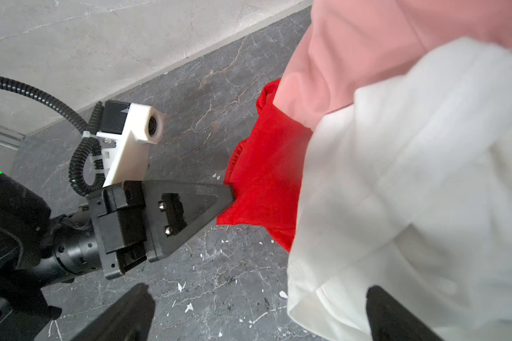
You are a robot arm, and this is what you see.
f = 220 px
**If you counted objects on each side of the photo's vertical midline, which side's count, left or right, would include the white fabric garment near (x=442, y=201)?**
right

**If this photo were printed and then turned round through a full circle, which side would the pink garment near (x=381, y=17) be on, left or right?**
right

